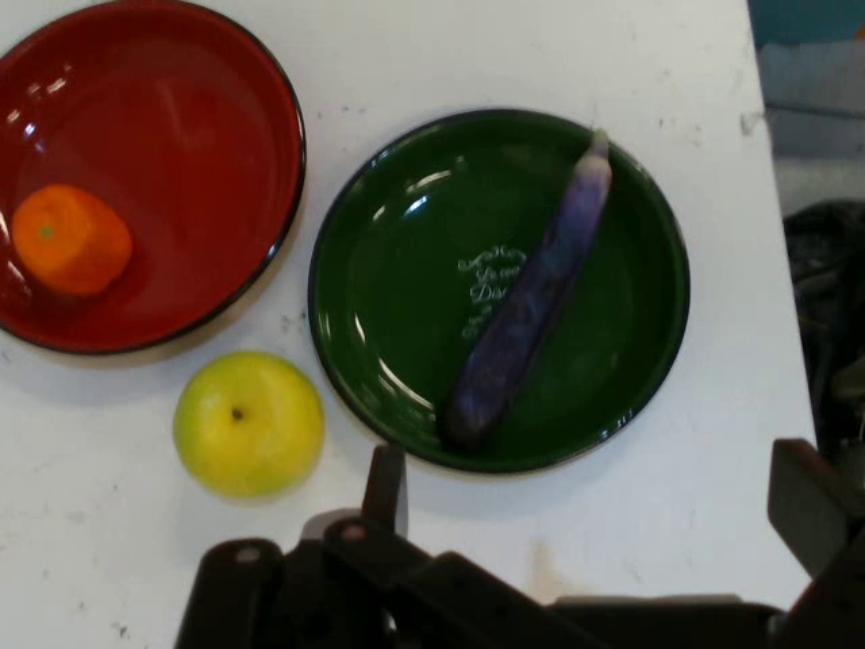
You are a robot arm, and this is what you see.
Trading the positions of the purple eggplant and the yellow-green round fruit seen at (248, 415), which of them, the yellow-green round fruit seen at (248, 415) or the purple eggplant, moves to the left?

the purple eggplant

Would a robot that believes the purple eggplant is further right than the yellow-green round fruit seen at (248, 415) in this view be mistaken?

no

